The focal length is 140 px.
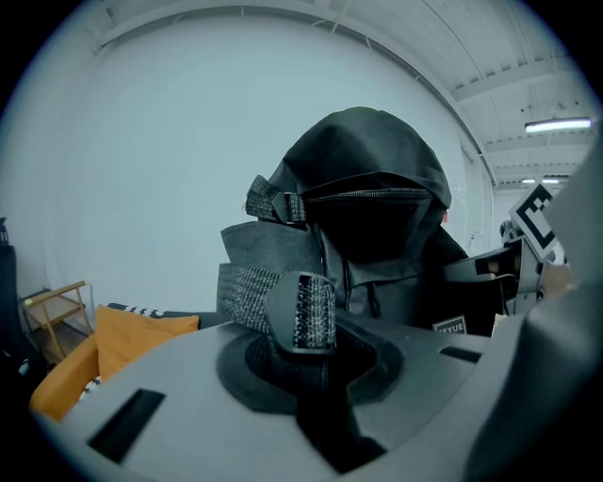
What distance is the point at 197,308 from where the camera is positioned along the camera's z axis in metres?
0.48

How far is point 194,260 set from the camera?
47.2 centimetres

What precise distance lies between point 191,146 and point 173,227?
13.11 inches

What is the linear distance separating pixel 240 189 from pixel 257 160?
137mm

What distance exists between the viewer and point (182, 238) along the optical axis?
449 mm

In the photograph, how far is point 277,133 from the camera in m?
0.52

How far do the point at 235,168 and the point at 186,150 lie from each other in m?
0.23

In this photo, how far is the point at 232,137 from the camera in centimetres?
46.5

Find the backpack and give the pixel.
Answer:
(377, 226)

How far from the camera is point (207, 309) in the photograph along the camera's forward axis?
0.50 metres

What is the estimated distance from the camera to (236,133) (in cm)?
46.8

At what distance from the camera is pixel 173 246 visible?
0.44 metres

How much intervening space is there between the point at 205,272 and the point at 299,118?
2.568 feet

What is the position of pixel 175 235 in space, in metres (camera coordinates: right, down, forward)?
(-0.504, -0.015, 0.439)

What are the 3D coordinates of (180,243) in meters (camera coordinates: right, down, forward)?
(-0.486, 0.014, 0.448)
